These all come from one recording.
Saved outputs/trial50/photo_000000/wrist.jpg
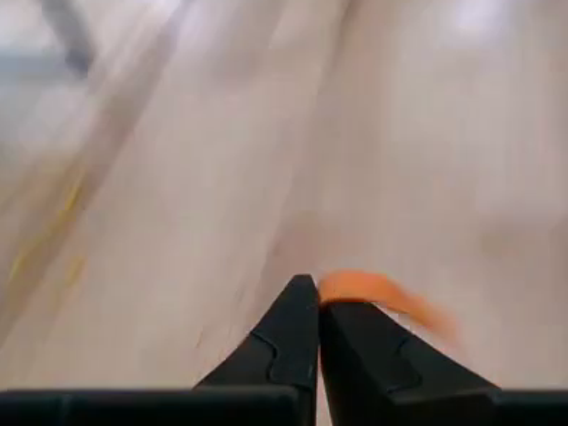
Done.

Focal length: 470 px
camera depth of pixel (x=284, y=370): 6.4 centimeters
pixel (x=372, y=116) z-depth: 27.5 centimeters
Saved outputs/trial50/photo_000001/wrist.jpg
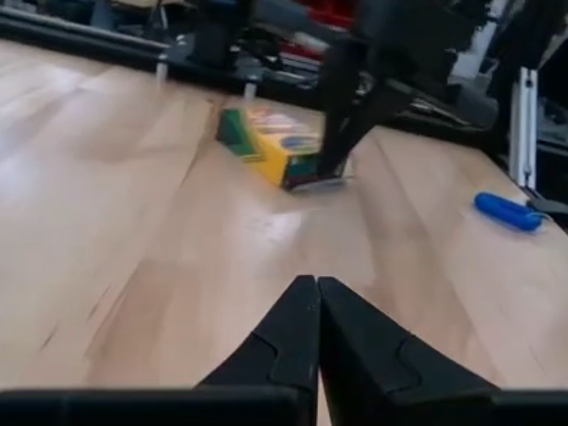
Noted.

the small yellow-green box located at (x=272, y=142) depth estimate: 36.5 centimeters
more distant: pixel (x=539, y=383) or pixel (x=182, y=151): pixel (x=182, y=151)
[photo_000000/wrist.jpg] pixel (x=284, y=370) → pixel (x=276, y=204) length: 18.1 centimeters
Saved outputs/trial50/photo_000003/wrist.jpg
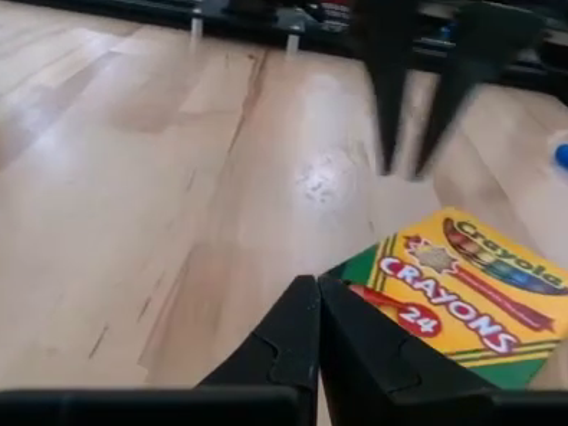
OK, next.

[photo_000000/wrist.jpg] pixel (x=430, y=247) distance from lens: 21.6 centimeters
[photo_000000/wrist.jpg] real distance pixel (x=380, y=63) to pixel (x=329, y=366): 25.6 centimeters
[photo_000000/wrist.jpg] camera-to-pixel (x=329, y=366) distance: 8.7 centimeters
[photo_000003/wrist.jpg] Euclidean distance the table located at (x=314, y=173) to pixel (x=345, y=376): 22.4 centimeters
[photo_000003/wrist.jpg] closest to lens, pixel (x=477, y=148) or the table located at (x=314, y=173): the table located at (x=314, y=173)
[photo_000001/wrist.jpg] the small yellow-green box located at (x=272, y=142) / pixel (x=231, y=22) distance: 25.2 centimeters
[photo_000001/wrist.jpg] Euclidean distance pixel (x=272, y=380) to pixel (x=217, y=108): 46.3 centimeters
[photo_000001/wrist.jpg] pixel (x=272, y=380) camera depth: 6.1 centimeters
